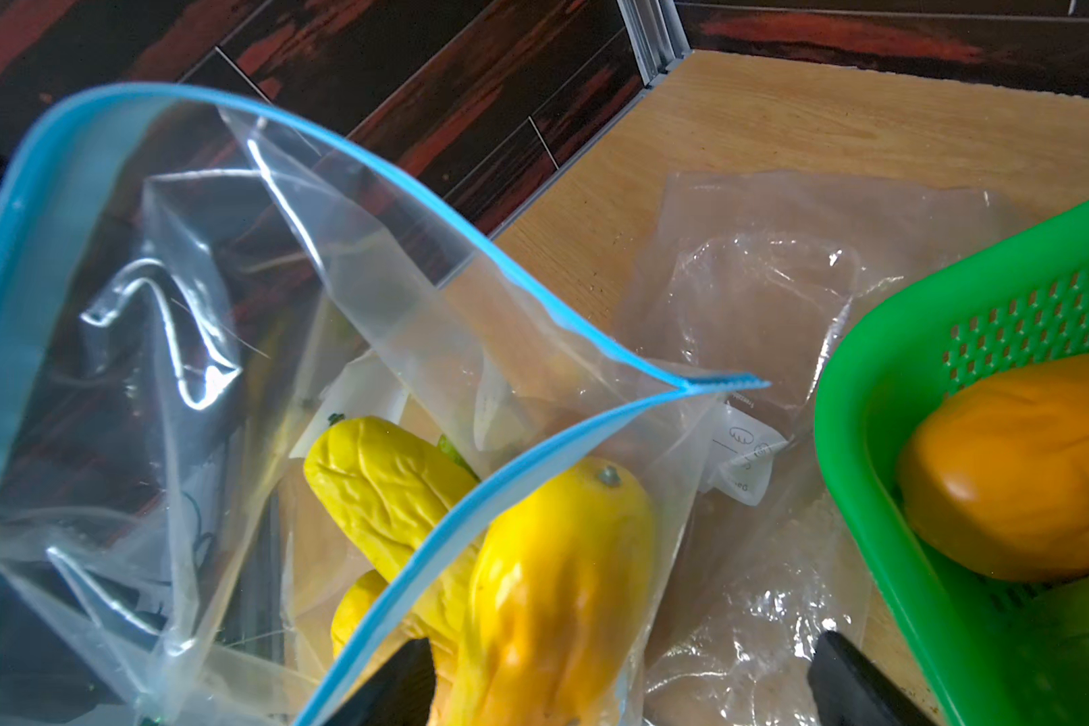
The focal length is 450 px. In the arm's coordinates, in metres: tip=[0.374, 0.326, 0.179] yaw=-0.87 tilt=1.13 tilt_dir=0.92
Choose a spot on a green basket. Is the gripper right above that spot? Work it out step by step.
Green basket: pixel (867, 420)
Where the gripper would land: (756, 712)
Gap right in the image ~ 0.074 m
Gap up in the image ~ 0.086 m
Image right, in the arm's axes = (cos(yaw), sin(yaw)) = (cos(-0.87), sin(-0.87)) = (0.645, -0.764)
Image up, in the arm's axes = (-sin(yaw), cos(yaw)) = (0.764, 0.645)
Move = gap right * image right + gap up * image up = 0.074 * (0.645, -0.764) + 0.086 * (0.764, 0.645) = (0.113, -0.001) m
New position = tip + move = (0.374, 0.326) + (0.113, -0.001) = (0.487, 0.325) m
Length of the move = sqrt(0.113**2 + (-0.001)**2) = 0.113 m
Lined up (within 0.02 m)? 0.113 >= 0.02, so no
